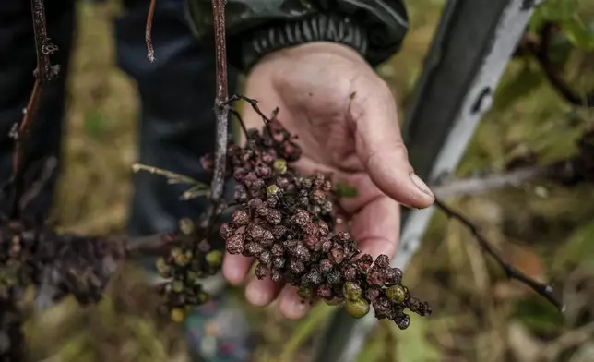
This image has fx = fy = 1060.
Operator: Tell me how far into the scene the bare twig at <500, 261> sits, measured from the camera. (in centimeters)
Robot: 67.0 centimeters
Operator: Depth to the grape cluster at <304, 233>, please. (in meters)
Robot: 0.520 meters
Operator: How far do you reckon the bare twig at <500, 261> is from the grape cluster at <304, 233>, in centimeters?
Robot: 19.7 centimeters
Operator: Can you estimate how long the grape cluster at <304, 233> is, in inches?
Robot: 4.8 inches
